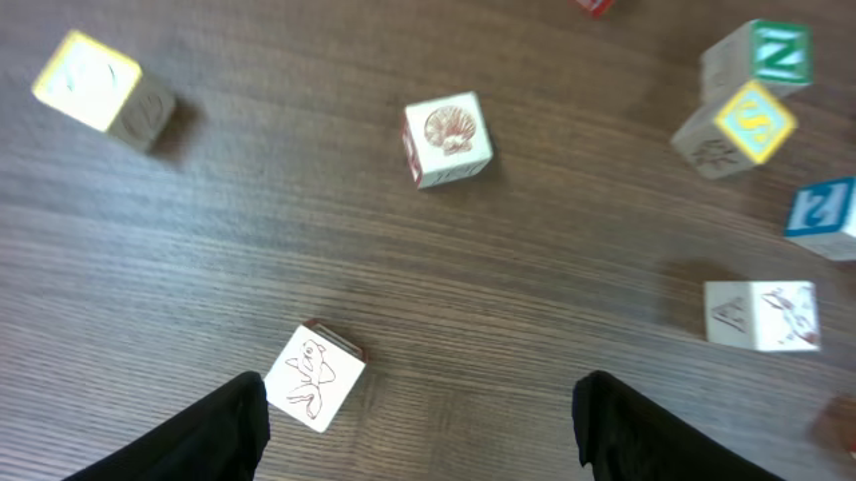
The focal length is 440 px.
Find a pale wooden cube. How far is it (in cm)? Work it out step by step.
Location: (94, 84)
Edges: (89, 124), (125, 54)
Apparent size = sqrt((125 - 89)^2 + (124 - 54)^2) = 79 px
Actual size: about 3.1 cm
Depth = focal length * actual size / apparent size = 440 * 3.1 / 79 = 17.3 cm
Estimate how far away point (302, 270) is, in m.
0.20
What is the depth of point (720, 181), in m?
0.23
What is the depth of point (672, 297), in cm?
21.6
